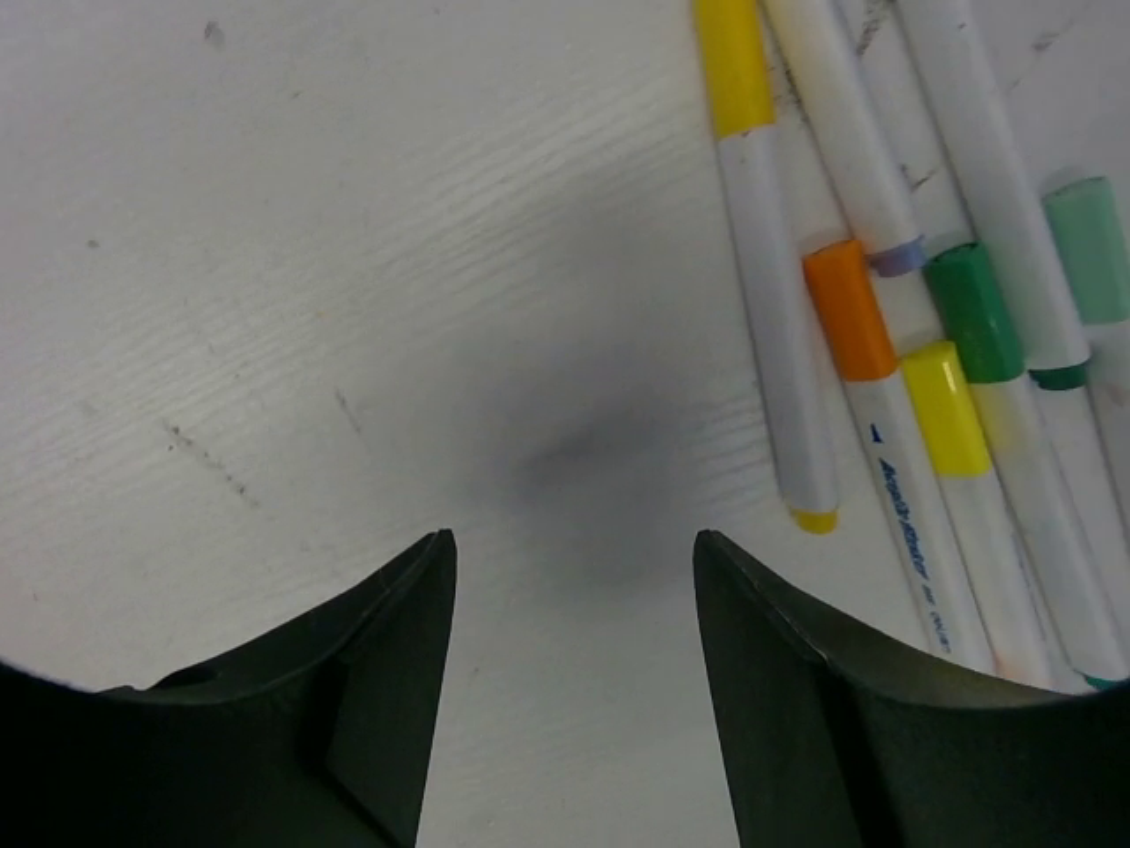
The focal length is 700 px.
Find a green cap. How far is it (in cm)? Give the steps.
Position in the image: (959, 278)
Edge pixels: (950, 249), (998, 382)
Apparent size = sqrt((998 - 950)^2 + (382 - 249)^2) = 141 px
Physical size: about 3.2 cm
Depth = focal length * physical size / apparent size = 700 * 3.2 / 141 = 15.9 cm
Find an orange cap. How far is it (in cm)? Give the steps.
Position in the image: (837, 274)
Edge pixels: (829, 247), (869, 379)
Apparent size = sqrt((869 - 829)^2 + (379 - 247)^2) = 138 px
Physical size: about 3.1 cm
Depth = focal length * physical size / apparent size = 700 * 3.1 / 138 = 15.7 cm
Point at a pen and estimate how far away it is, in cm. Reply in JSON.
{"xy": [735, 71], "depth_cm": 14.0}
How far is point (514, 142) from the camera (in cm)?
15.0
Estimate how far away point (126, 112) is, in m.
0.149
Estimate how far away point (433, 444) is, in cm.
16.8
